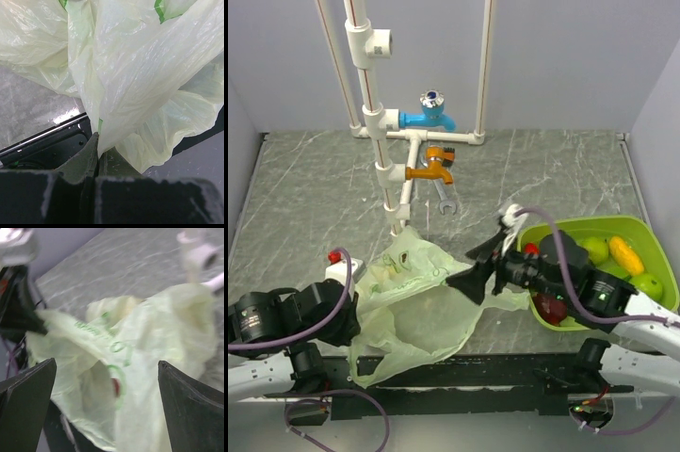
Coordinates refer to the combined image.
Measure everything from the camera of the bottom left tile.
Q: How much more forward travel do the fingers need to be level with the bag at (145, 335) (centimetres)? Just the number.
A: 7.9
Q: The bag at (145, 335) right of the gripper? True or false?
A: true
